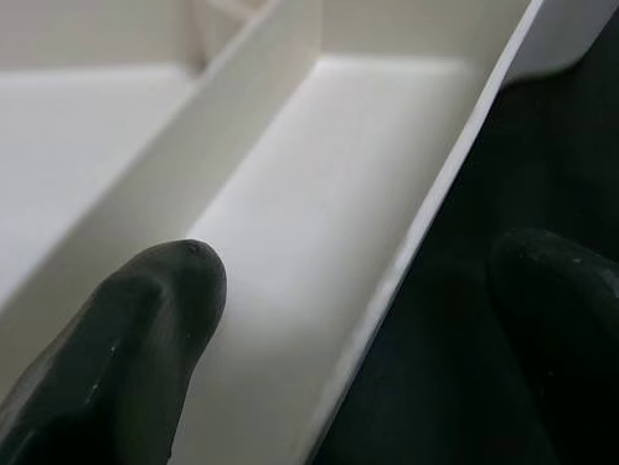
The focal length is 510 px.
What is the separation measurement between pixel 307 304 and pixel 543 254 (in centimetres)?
5.9

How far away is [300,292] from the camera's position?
12.5 centimetres

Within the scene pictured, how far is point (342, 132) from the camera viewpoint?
161mm

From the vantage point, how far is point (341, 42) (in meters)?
0.175

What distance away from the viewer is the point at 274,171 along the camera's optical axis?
153 mm

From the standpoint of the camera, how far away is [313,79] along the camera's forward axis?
0.175m

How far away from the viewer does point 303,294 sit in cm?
12.5

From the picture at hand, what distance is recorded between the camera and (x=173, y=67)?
184 mm

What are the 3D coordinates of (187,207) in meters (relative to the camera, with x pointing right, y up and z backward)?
(-0.032, 0.007, -0.134)

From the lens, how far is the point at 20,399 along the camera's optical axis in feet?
0.188

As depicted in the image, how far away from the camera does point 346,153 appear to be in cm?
15.6

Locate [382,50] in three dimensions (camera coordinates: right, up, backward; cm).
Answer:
(2.6, 6.4, -17.5)

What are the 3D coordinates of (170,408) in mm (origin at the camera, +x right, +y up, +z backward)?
(-20, -26, -75)

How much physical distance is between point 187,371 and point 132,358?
2.7 centimetres

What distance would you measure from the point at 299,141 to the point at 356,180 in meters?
0.024

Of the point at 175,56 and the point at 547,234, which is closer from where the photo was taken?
the point at 547,234

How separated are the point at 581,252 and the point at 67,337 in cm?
7.4

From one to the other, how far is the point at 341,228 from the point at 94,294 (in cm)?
7.7

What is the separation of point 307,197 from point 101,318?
0.087 meters
